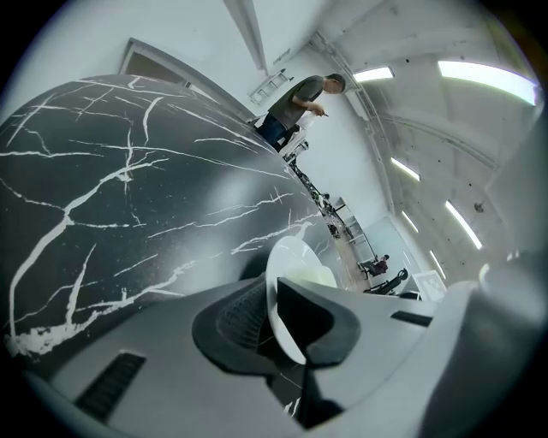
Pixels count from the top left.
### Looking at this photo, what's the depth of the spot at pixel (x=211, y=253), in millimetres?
That's 109 mm.

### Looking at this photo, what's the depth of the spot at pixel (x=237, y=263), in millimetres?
That's 124 mm.

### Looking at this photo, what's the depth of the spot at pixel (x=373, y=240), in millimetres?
That's 5095 mm.

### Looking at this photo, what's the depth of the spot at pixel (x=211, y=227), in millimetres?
That's 124 mm.

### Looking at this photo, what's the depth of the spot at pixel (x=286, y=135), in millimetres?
That's 2277 mm.

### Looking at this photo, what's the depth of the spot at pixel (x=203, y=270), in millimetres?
That's 95 mm.

